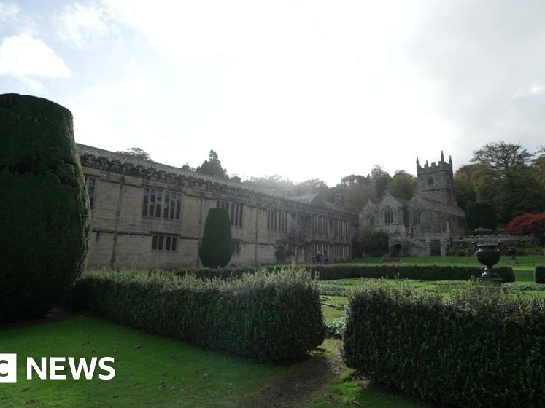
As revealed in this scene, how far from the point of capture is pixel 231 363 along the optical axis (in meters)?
7.14

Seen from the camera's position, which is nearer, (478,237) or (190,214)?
(190,214)

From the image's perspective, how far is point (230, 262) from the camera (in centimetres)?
3088

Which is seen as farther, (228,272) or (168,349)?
(228,272)

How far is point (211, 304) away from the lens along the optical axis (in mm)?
8189

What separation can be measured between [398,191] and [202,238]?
61.2m

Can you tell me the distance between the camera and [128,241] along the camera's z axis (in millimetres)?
24463

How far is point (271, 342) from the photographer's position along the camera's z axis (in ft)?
22.9

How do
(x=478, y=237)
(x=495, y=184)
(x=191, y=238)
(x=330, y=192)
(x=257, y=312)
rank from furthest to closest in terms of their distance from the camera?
(x=330, y=192) > (x=495, y=184) > (x=478, y=237) > (x=191, y=238) > (x=257, y=312)

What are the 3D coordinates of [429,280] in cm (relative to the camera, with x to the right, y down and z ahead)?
(1135, 559, 2508)

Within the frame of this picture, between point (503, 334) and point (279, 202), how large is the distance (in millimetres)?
32798

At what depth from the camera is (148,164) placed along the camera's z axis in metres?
28.8

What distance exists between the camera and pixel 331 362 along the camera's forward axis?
275 inches

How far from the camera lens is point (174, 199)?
90.6 ft

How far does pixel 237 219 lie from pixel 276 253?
20.2 feet

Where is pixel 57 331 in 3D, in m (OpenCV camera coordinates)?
(-6.19, 3.66, 9.91)

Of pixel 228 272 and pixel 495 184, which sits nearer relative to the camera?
pixel 228 272

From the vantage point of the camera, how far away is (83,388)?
5979 mm

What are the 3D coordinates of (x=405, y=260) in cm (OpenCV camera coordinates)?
(1671, 715, 4362)

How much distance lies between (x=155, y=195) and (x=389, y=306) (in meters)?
23.5

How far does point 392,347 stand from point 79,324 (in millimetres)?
9803

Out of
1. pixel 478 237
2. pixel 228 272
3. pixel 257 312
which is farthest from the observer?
pixel 478 237

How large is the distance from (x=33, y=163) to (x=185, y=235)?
17355mm
